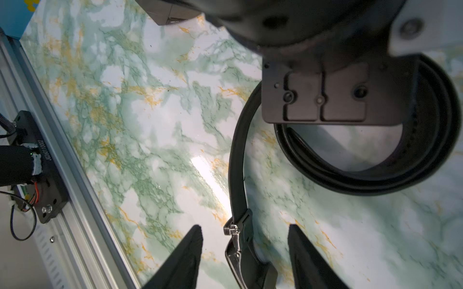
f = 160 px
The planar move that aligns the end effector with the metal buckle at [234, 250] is 0.5 cm left and 6.2 cm down.
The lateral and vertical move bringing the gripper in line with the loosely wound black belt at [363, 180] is 9.4 cm right and 0.8 cm up.
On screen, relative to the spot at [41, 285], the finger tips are higher.
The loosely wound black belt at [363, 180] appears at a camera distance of 12.4 cm.
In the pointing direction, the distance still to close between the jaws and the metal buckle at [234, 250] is 2.8 cm.
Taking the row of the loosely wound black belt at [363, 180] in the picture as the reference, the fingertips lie below it.
